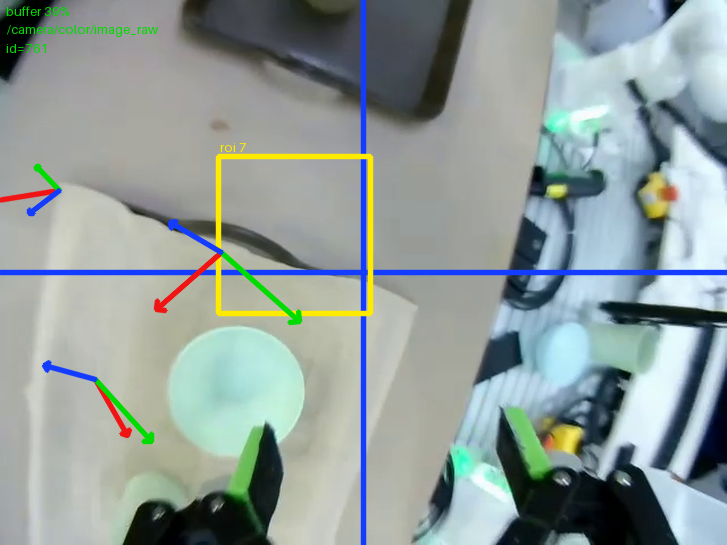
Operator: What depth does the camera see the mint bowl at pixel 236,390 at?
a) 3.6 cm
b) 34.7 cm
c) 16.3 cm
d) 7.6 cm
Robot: b) 34.7 cm
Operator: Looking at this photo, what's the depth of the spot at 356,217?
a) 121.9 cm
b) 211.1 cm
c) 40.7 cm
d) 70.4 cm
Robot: c) 40.7 cm
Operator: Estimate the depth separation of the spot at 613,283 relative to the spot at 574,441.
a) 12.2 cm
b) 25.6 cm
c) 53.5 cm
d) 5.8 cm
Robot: a) 12.2 cm
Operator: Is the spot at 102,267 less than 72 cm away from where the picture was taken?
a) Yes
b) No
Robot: a) Yes
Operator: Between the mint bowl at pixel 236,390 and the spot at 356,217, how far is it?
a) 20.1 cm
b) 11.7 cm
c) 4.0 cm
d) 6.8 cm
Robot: a) 20.1 cm
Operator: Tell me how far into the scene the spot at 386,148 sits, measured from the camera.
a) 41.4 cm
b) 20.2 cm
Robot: a) 41.4 cm
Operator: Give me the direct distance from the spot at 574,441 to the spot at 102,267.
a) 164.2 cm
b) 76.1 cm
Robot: b) 76.1 cm
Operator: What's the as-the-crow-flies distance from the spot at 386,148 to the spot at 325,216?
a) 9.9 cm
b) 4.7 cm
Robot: a) 9.9 cm
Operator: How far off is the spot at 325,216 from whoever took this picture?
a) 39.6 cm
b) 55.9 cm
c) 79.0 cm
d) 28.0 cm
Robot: a) 39.6 cm
